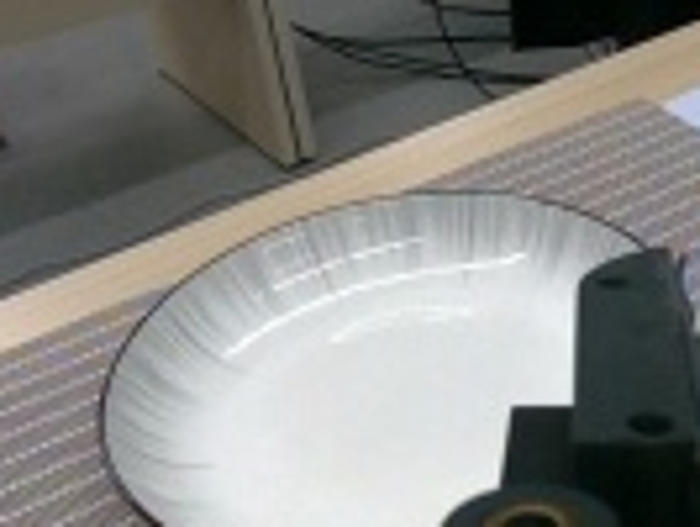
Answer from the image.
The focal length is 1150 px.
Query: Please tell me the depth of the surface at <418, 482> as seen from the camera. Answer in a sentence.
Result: The surface at <418, 482> sits 0.35 metres from the camera.
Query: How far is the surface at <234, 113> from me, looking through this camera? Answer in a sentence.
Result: The camera sees the surface at <234, 113> at a depth of 2.06 metres.
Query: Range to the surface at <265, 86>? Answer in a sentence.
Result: The surface at <265, 86> appears at a camera distance of 1.90 metres.
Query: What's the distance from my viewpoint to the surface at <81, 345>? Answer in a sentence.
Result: The surface at <81, 345> sits 0.45 metres from the camera.
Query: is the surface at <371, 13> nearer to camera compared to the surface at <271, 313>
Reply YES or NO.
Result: NO.
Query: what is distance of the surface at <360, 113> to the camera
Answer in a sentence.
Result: From the viewpoint of this photo, the surface at <360, 113> is 2.06 metres away.
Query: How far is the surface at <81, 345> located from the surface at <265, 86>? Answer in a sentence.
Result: The segment joining the surface at <81, 345> and the surface at <265, 86> has a length of 1.47 metres.
